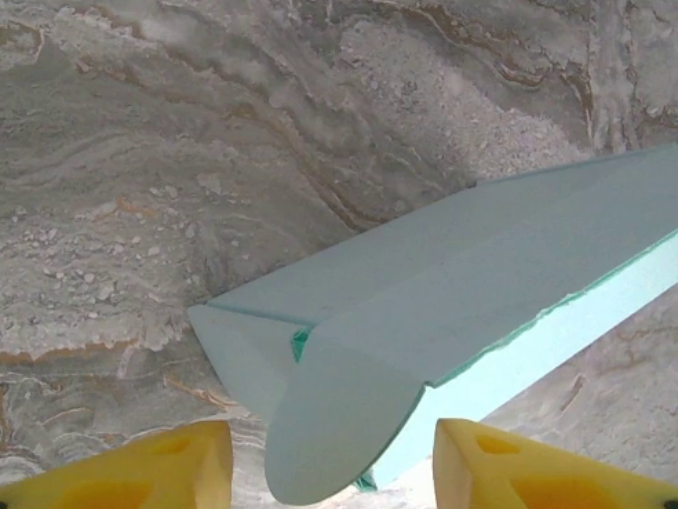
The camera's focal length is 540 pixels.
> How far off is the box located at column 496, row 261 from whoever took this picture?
About 12.7 cm from the camera.
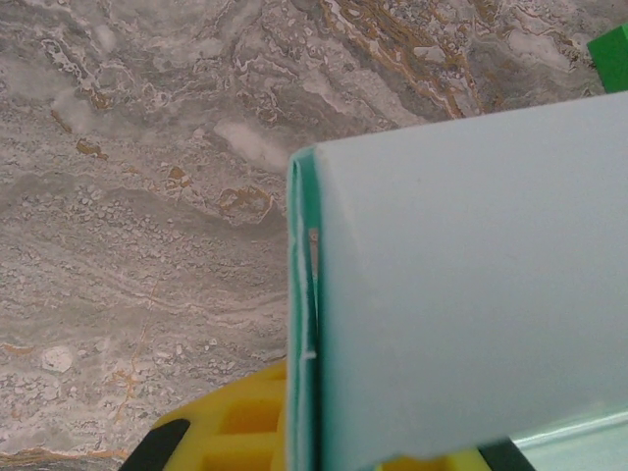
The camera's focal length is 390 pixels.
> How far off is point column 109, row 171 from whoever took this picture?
About 15.2 cm from the camera.
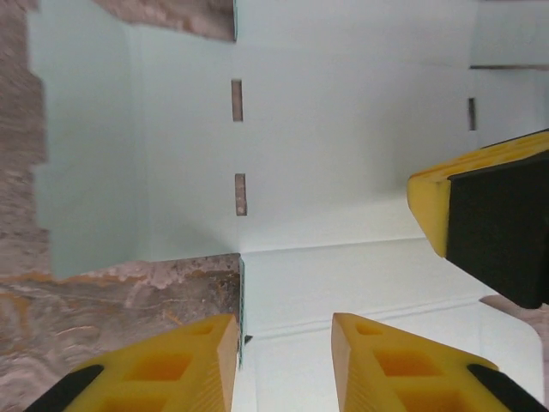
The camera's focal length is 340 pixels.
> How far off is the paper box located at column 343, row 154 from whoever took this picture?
About 18.0 cm from the camera.
